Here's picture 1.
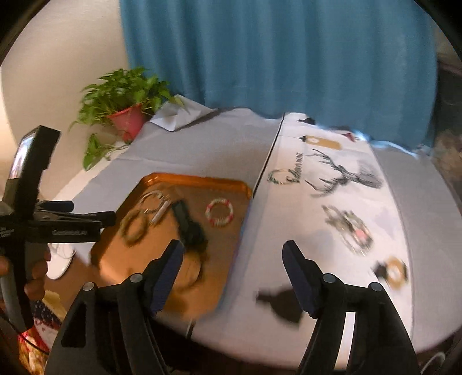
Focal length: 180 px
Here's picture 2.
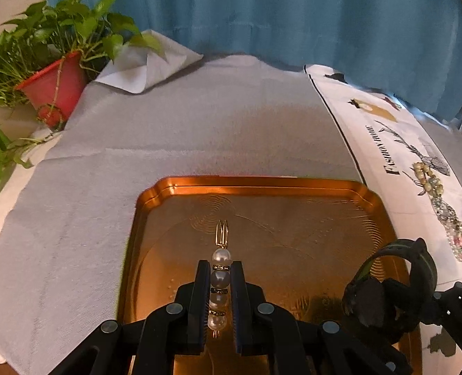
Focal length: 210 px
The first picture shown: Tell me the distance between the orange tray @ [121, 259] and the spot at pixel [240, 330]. 21.8 centimetres
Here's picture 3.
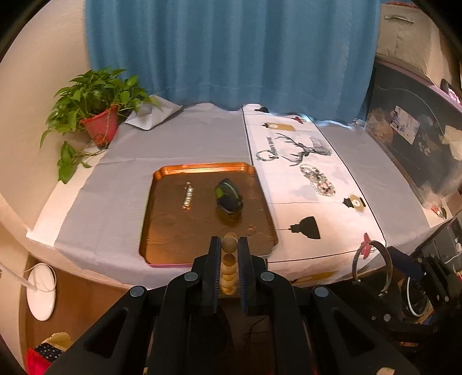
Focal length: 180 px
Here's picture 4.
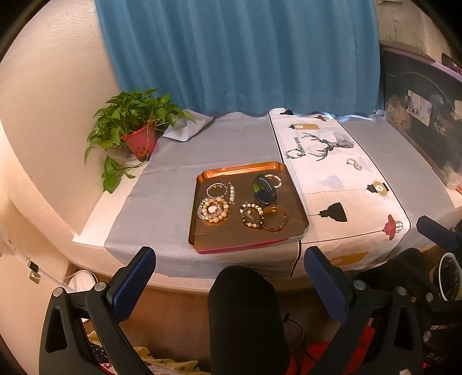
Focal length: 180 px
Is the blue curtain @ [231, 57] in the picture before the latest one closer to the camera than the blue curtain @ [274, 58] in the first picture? No
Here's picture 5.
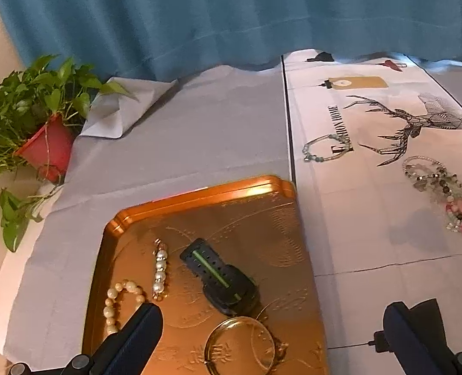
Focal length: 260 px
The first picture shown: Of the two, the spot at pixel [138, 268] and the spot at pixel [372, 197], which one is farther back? The spot at pixel [372, 197]
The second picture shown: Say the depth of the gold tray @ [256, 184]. 21.4 centimetres
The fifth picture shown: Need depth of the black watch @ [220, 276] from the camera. 18.5 centimetres
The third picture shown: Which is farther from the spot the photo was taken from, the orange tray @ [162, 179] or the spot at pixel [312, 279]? The orange tray @ [162, 179]
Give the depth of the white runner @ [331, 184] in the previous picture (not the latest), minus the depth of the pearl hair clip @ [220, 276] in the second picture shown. 30.6 centimetres
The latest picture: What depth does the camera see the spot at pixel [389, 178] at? 26.3 centimetres
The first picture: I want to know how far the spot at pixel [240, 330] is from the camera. 16.4 centimetres
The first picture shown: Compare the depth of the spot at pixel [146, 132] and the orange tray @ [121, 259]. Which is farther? The spot at pixel [146, 132]
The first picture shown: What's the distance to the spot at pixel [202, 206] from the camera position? 31.9 centimetres
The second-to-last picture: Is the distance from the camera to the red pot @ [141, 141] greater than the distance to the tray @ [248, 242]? Yes
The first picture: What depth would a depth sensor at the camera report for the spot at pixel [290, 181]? 34.9 centimetres
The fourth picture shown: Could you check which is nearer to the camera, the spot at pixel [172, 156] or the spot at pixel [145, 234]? The spot at pixel [145, 234]
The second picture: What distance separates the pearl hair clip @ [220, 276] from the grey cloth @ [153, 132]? 24.6 centimetres
